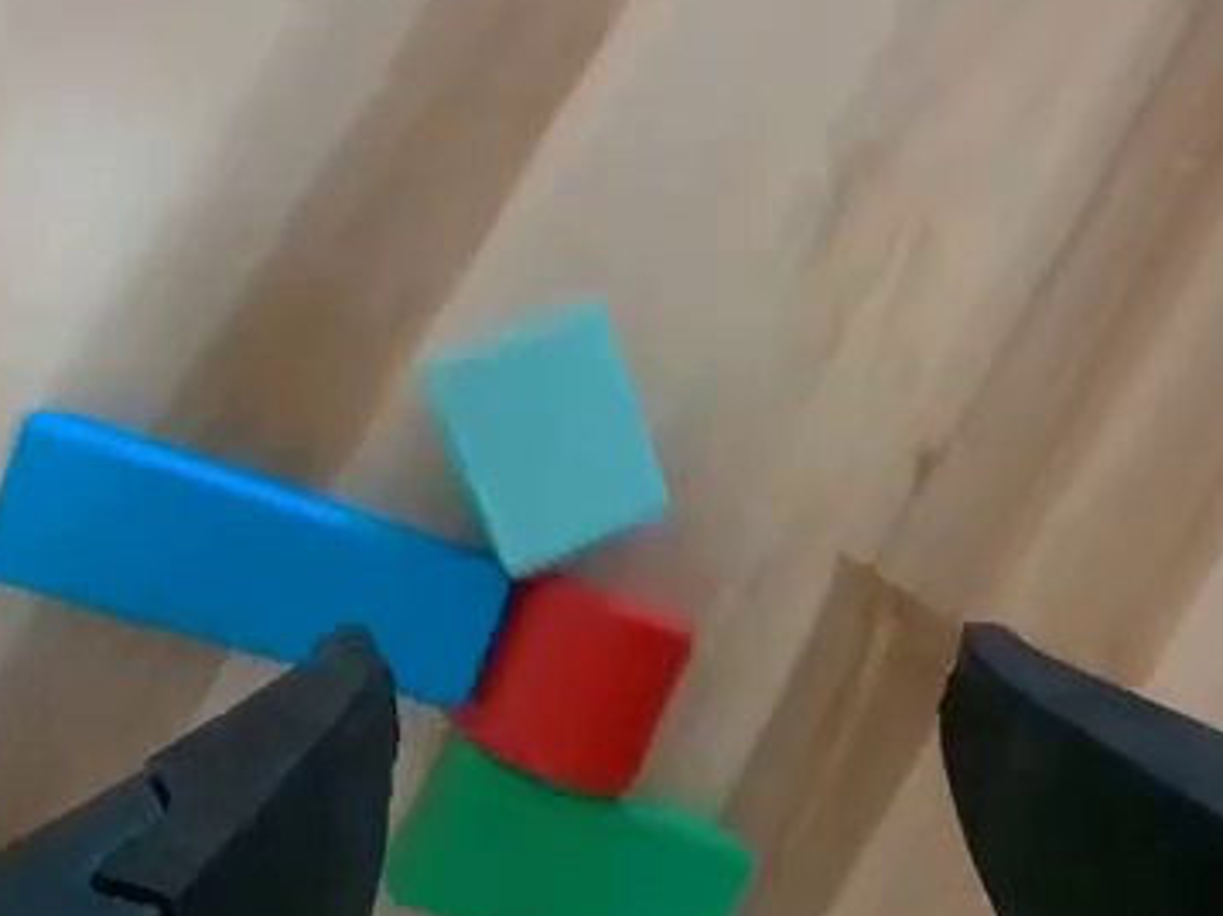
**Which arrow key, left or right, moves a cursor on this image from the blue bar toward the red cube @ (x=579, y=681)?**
Right

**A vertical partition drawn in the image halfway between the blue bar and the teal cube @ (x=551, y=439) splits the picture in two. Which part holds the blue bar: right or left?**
Left

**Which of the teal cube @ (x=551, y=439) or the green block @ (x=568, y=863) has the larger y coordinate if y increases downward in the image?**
The green block

